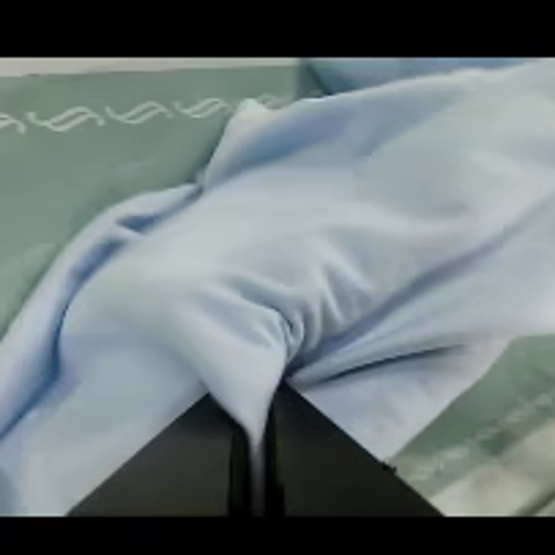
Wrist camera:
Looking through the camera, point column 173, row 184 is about 30 centimeters away.
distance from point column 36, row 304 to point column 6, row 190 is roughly 5 centimeters
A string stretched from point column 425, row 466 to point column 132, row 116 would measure 26 centimeters.
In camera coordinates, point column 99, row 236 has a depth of 27 centimeters.
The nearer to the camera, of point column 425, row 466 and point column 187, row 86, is point column 187, row 86.
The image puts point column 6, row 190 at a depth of 26 centimeters.
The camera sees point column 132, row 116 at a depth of 30 centimeters.
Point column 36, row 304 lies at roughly 25 centimeters from the camera.
